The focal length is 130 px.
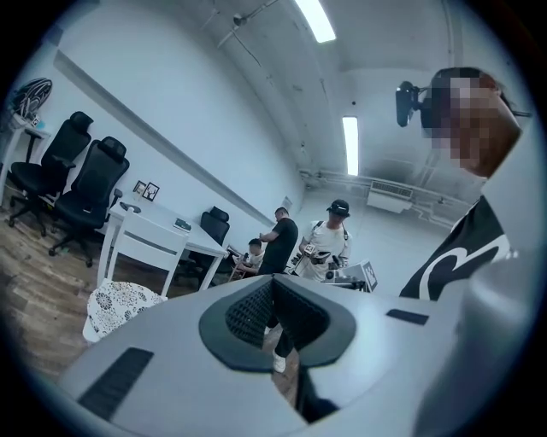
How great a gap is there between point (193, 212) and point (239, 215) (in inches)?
33.74

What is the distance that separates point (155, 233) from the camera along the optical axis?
53.7 centimetres

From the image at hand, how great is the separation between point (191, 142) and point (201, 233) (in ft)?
4.03

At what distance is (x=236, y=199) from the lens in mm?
2291

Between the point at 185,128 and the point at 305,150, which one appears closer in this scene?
the point at 185,128

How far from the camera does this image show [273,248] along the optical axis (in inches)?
59.59

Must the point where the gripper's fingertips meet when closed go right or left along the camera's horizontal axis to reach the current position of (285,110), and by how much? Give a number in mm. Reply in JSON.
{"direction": "right", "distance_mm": 229}

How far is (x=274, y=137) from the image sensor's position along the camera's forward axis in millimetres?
2490

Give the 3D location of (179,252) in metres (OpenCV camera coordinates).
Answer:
(-0.530, 0.204, 0.633)

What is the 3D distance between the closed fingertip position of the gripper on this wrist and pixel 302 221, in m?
3.68

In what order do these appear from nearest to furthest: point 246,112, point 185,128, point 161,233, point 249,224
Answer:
point 161,233 < point 185,128 < point 246,112 < point 249,224

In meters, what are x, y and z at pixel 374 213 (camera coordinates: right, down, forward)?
(2.646, -0.078, 2.834)

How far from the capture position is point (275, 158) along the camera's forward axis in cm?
265.3

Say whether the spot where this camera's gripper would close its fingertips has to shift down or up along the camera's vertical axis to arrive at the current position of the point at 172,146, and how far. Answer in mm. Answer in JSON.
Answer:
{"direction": "up", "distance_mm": 958}

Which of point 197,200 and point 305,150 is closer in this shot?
point 197,200

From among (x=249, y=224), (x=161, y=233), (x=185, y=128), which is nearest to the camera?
(x=161, y=233)

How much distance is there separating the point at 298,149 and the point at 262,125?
3.465 ft

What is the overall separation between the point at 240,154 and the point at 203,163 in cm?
66.4

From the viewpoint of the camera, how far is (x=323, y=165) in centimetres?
297.6

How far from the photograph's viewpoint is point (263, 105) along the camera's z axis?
6.769 feet

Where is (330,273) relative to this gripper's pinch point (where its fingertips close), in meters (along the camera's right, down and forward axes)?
(0.108, 0.061, 0.124)

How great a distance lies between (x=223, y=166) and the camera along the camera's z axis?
187.2 centimetres

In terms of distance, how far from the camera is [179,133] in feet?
4.15

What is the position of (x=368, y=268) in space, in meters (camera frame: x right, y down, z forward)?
(0.177, 0.095, 0.196)

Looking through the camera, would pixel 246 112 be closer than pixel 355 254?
Yes

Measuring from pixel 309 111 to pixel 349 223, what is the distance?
2730mm

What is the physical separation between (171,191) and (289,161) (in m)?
2.56
